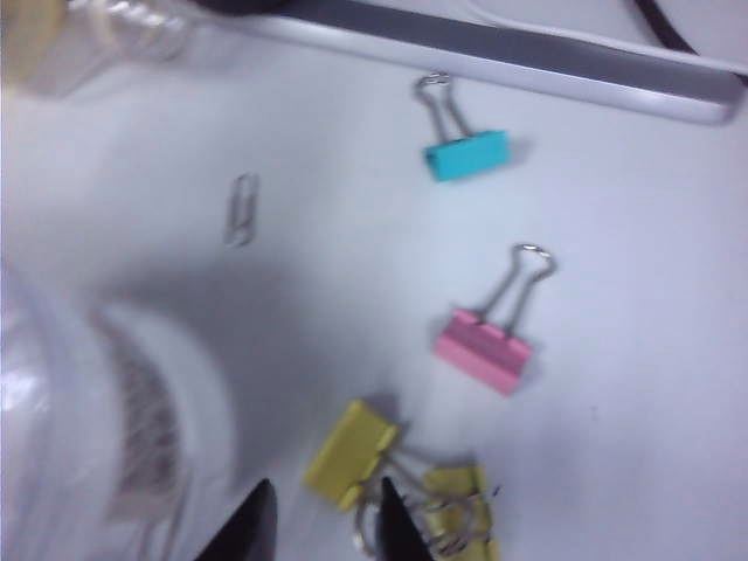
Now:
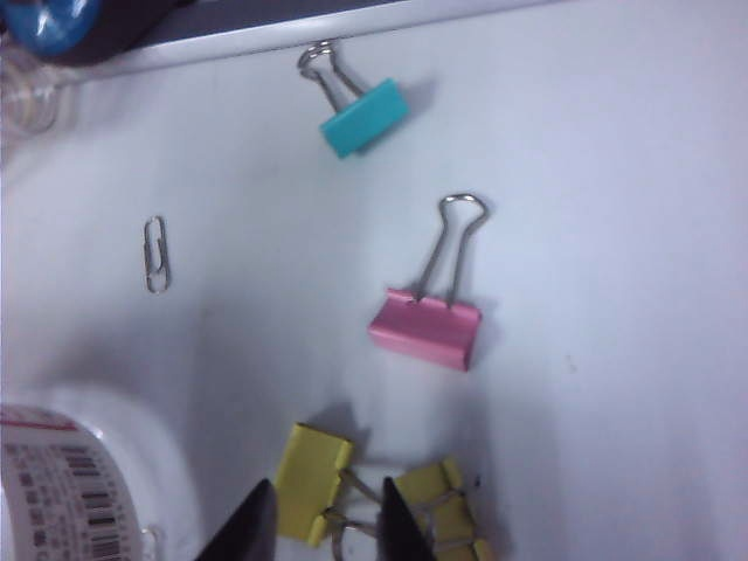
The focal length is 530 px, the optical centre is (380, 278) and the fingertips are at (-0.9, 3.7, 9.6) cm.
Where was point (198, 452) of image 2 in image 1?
[246, 401]
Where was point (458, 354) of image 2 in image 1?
[505, 379]
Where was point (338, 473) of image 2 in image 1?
[376, 454]
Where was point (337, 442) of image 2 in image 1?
[383, 426]
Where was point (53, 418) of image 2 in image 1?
[110, 331]
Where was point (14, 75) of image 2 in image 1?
out of view
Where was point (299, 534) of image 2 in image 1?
[334, 495]
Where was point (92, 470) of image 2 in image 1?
[159, 391]
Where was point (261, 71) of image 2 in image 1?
[378, 78]
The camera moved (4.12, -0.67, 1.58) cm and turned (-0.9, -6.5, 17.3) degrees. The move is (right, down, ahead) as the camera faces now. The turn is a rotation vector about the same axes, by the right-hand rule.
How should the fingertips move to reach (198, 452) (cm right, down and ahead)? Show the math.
Same point in image 1: (246, 401)
Lens distortion: small
Without the rotation = (246, 401) rotated by (0.9, 6.5, -17.3) degrees = (348, 415)
Parallax in x = 348 - 198 = 150 px
Pixels from centre = 348 - 380 = -32 px
Depth = (focal length × move right - pixels from centre × move ahead) / parallax = (530 × 4.12 - (-32) × 1.58) / 150 = (2183.6 - (-50.56)) / 150 = 2234.16 / 150 = 14.9 cm
Right of the camera = (x - centre x) × depth / focal length = (198 - 380) × 14.9 / 530 = -5.1 cm
Down from the camera = (y - centre y) × depth / focal length = (452 - 278) × 14.9 / 530 = 4.9 cm
From the fingertips = (right, down, depth) - fingertips = (-5.1, 4.9, 14.9) - (-0.9, 3.7, 9.6) = (-4.2, 1.2, 5.3) cm
Between the fingers? no
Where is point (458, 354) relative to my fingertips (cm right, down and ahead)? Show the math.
Same point in image 1: (505, 379)
Lens distortion: small
Without the rotation = (505, 379) rotated by (0.9, 6.5, -17.3) degrees = (594, 322)
Parallax in x = 594 - 458 = 136 px
Pixels from centre = 594 - 380 = 214 px
Depth = (focal length × move right - pixels from centre × move ahead) / parallax = (530 × 4.12 - 214 × 1.58) / 136 = (2183.6 - 338.12) / 136 = 1845.48 / 136 = 13.6 cm
Right of the camera = (x - centre x) × depth / focal length = (458 - 380) × 13.6 / 530 = 2.0 cm
Down from the camera = (y - centre y) × depth / focal length = (354 - 278) × 13.6 / 530 = 2.0 cm
From the fingertips = (right, down, depth) - fingertips = (2.0, 2.0, 13.6) - (-0.9, 3.7, 9.6) = (2.9, -1.7, 4.0) cm
Between the fingers? no
